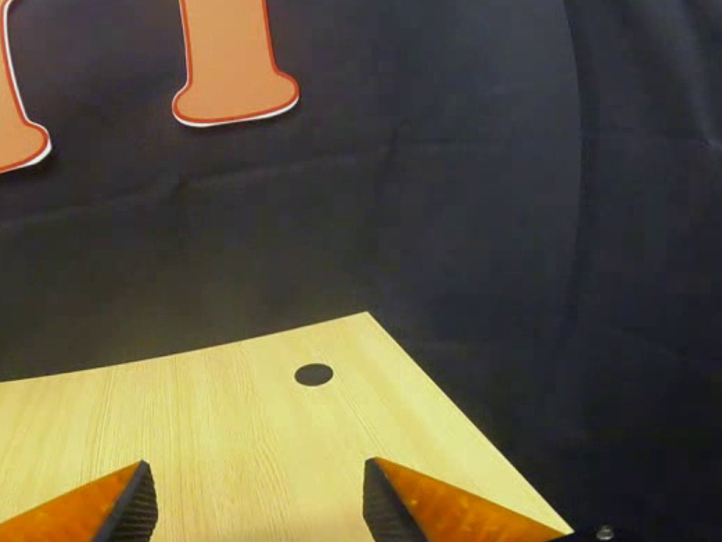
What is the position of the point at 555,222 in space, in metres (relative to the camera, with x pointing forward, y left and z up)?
(0.626, -0.299, 0.081)

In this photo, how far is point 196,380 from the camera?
57.8 cm

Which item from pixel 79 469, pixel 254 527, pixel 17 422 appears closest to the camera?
pixel 254 527

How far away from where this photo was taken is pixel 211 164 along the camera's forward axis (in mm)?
522

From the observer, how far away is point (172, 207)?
52.6 cm

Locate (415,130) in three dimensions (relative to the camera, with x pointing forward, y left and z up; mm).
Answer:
(623, -88, 230)

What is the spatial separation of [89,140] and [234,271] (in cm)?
28.8

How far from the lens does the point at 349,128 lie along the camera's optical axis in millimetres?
580

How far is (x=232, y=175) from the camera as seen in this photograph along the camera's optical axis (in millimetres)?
542

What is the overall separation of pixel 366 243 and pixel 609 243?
377 millimetres

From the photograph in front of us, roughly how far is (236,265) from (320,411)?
0.847 feet

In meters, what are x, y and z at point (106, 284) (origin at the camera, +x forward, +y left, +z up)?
(0.535, 0.346, -0.022)

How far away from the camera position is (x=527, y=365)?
0.746 meters

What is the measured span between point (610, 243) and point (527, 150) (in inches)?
7.62

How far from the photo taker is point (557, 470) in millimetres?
779

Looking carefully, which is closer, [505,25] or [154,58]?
[154,58]

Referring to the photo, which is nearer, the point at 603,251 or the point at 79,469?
the point at 79,469

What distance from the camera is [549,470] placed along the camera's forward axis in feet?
2.599

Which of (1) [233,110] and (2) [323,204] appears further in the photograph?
(2) [323,204]

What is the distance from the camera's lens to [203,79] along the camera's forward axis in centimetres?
46.5

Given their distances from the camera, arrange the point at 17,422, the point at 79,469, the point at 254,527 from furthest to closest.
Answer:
the point at 17,422 > the point at 79,469 > the point at 254,527

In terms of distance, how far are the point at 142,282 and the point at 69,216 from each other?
0.481 ft

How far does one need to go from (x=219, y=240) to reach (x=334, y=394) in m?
0.280
